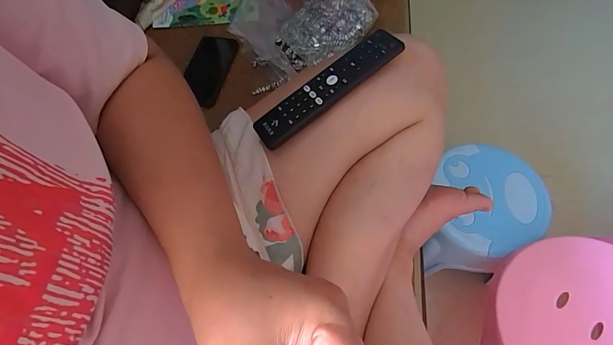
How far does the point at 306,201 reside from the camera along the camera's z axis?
373 millimetres

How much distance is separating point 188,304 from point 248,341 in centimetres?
3.9

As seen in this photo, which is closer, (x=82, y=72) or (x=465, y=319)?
(x=82, y=72)

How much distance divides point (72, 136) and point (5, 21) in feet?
0.198

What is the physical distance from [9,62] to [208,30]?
2.025ft

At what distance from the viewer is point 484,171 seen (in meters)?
0.733

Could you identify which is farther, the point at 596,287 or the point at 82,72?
the point at 596,287

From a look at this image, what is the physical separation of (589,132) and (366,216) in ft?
3.257

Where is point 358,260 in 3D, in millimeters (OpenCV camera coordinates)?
(58, 99, 380)

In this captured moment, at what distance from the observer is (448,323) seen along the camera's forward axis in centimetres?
77.9

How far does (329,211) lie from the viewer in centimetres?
37.1

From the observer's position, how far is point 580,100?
3.213ft

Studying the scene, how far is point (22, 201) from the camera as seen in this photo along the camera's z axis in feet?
0.508

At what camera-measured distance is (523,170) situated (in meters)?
0.714

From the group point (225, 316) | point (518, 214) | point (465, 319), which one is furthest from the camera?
point (465, 319)

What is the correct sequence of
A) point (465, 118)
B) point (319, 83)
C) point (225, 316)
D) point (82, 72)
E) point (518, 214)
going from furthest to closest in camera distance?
point (465, 118) → point (518, 214) → point (319, 83) → point (82, 72) → point (225, 316)

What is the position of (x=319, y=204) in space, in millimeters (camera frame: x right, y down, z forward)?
(14, 35, 372)

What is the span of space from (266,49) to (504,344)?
2.079ft

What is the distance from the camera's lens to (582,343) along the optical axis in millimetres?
551

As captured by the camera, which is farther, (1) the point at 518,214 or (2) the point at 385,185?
(1) the point at 518,214

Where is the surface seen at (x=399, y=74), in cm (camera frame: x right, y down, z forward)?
(9.4, -9.9, 34.1)

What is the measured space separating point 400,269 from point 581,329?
1.261 feet

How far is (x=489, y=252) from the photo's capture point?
2.194 ft
